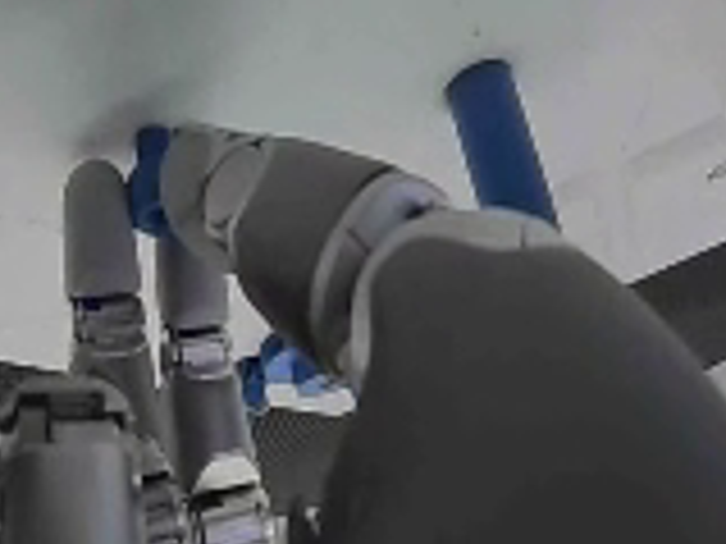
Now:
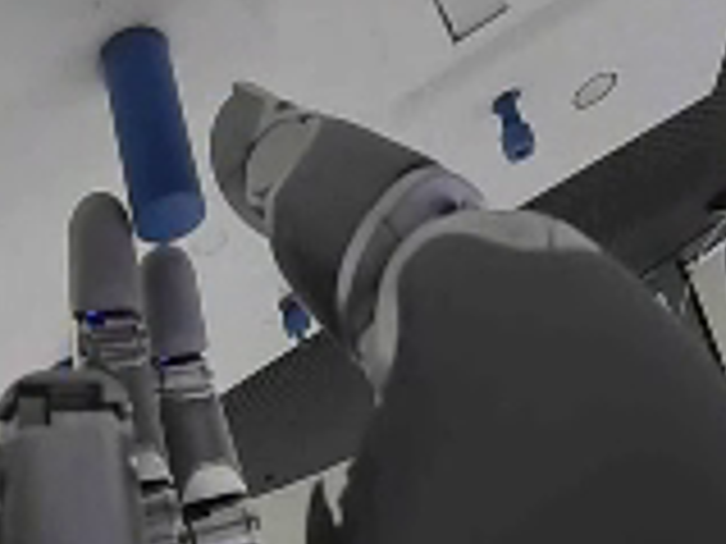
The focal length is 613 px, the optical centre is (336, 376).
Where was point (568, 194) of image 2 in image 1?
[722, 254]
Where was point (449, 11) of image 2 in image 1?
out of view
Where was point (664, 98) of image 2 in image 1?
out of view
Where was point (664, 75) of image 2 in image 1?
out of view
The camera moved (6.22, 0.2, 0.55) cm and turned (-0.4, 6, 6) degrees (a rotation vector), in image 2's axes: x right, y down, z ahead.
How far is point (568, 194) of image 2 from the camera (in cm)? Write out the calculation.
In image 1: (722, 254)
Lens distortion: too large to triangulate
Depth by eye ≈ 37.2 cm
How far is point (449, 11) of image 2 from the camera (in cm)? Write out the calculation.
In image 1: out of view, so can't triangulate
Depth by eye ≈ 14.9 cm
